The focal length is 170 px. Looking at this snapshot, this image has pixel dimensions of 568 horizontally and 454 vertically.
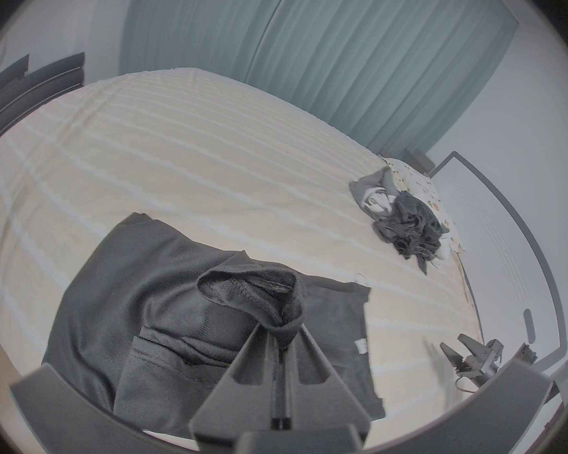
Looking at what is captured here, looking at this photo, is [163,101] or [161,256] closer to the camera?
[161,256]

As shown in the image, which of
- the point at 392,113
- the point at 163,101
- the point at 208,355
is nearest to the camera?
the point at 208,355

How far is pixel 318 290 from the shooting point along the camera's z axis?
219 mm

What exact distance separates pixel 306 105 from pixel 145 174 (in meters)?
1.41

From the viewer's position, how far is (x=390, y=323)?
252mm

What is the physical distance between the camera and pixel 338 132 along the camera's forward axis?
0.96 meters

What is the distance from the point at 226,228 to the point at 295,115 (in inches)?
31.85

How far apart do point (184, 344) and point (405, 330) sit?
1.227 ft

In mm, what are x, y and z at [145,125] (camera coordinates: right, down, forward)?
(-312, -234, 278)

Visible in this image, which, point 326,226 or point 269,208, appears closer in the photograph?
point 269,208

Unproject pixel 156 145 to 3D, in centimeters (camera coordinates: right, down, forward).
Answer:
(-24.5, -16.1, 25.8)

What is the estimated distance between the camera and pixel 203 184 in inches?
9.97

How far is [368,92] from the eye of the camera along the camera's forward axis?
1037mm

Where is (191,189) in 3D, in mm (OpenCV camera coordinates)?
(-142, -59, 237)

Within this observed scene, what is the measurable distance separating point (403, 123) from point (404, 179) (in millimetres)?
750

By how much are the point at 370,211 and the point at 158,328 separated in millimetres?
495

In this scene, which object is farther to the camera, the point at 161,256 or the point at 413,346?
the point at 413,346

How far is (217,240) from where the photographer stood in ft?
0.69

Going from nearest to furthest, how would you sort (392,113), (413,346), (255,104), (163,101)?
(413,346) < (163,101) < (255,104) < (392,113)

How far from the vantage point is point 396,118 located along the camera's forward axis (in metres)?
1.14

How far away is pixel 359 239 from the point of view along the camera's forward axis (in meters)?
0.35

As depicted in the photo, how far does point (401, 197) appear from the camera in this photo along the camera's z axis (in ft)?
1.32

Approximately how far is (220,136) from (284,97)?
3.944 feet
